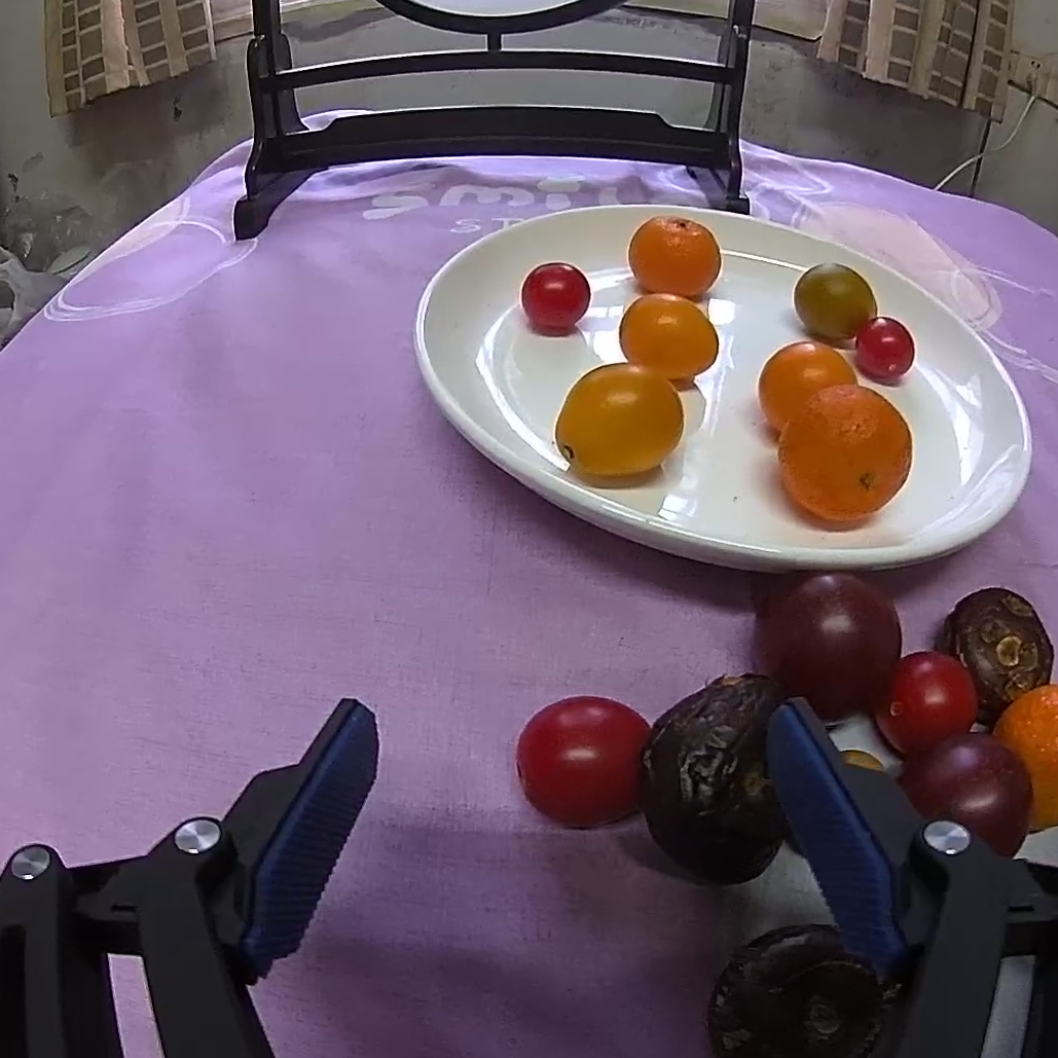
Considering true physical size, which is larger: the large orange located at (845, 448) or the red tomato located at (577, 745)?
A) the large orange
B) the red tomato
Answer: A
What horizontal direction, left or right, takes the red tomato located at (577, 745) to the purple cloth located at (206, 514) in this picture?
A) left
B) right
Answer: A
With respect to the purple cloth located at (206, 514), is the large orange located at (845, 448) on the right or the left as seen in the photo?
A) right
B) left
Answer: A
In the frame, is the white oval plate located at (714, 505) to the right or to the left of the purple cloth located at (206, 514)?
A) right
B) left
Answer: A
With respect to the red tomato located at (577, 745), does the large orange located at (845, 448) appear down or up in the frame?
A) down
B) up
Answer: B
